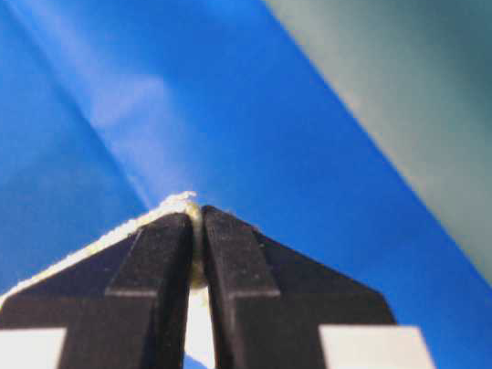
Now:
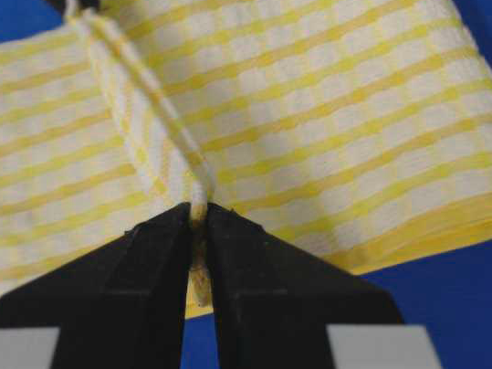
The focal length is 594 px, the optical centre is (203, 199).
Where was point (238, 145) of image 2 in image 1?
out of view
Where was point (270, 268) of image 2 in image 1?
on the gripper
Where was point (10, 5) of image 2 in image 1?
out of view
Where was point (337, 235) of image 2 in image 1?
out of view
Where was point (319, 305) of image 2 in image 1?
on the gripper
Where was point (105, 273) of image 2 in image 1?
on the gripper
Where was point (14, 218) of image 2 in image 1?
out of view
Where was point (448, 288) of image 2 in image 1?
out of view
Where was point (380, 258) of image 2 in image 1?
out of view
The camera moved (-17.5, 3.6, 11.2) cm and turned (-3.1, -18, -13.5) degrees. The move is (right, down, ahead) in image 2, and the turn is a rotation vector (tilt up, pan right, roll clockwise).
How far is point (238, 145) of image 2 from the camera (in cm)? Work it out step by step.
Same point in image 1: out of view, so can't triangulate
Estimated depth ~ 22.0 cm
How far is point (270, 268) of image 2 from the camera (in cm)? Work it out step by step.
Same point in image 1: it moves with the camera, so can't triangulate
Estimated depth ~ 9.9 cm
